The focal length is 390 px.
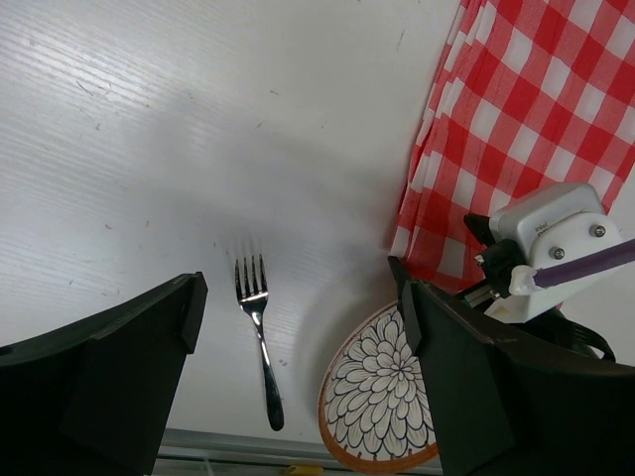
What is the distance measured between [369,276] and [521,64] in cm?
23.4

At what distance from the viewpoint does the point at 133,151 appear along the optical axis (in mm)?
268

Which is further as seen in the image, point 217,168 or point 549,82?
point 549,82

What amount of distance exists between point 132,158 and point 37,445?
0.234m

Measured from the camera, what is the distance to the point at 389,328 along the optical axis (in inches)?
15.03

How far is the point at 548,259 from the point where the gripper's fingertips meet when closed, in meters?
0.110

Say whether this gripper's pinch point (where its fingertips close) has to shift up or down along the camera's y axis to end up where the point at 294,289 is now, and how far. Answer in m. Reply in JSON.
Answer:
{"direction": "down", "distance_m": 0.025}

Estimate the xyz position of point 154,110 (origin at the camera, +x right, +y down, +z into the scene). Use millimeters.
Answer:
(-112, -90, 265)

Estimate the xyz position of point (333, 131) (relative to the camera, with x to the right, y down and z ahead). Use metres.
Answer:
(0.013, -0.088, 0.312)

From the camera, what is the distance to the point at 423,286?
135mm

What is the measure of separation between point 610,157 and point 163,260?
45.5 cm

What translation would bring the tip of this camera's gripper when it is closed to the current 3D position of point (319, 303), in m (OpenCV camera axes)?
(0.008, 0.040, 0.206)

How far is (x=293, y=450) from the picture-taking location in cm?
39.6

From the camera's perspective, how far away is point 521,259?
0.177 metres

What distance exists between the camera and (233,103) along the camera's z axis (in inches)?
11.04

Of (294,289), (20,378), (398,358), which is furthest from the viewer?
(398,358)

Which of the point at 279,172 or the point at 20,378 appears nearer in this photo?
the point at 20,378

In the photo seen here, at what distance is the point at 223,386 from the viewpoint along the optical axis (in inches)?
13.62

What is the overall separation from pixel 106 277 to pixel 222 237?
0.291 ft

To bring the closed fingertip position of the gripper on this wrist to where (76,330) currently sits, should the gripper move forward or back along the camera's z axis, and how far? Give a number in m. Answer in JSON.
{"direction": "back", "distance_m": 0.058}

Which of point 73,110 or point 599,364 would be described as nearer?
point 599,364

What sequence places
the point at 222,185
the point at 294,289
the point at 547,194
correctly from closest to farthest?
the point at 547,194 → the point at 222,185 → the point at 294,289

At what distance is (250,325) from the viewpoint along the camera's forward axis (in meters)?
0.338

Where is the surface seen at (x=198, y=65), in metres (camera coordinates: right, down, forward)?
(-0.082, -0.121, 0.266)

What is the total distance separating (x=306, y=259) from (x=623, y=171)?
0.363 m

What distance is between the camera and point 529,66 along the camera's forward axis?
1.144ft

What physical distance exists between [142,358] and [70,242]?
0.209 m
